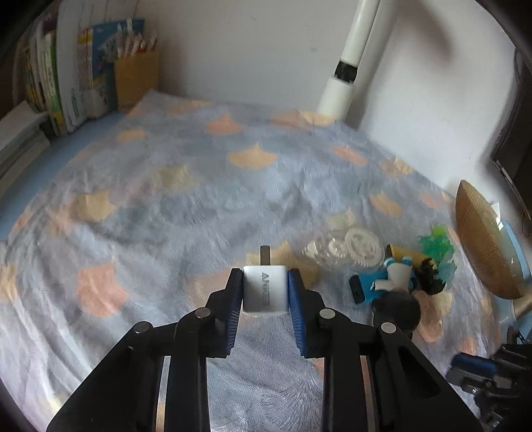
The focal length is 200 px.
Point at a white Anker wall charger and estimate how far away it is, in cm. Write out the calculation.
Pixel: (265, 291)
Opposite edges: (243, 280), (287, 280)
Span in the image = 287 - 243 = 44 px
True span ≈ 2.6 cm
Distance from the camera = focal length * true span / span in the image = 200 * 2.6 / 44 = 11.8 cm
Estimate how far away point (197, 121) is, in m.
0.278
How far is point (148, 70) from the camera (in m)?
0.266
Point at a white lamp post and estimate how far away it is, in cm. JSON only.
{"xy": [346, 66], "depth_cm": 21.1}
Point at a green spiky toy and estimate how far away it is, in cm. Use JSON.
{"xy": [437, 246], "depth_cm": 18.4}
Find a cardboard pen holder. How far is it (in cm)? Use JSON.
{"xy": [136, 80], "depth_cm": 26.5}
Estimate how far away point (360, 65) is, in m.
0.252
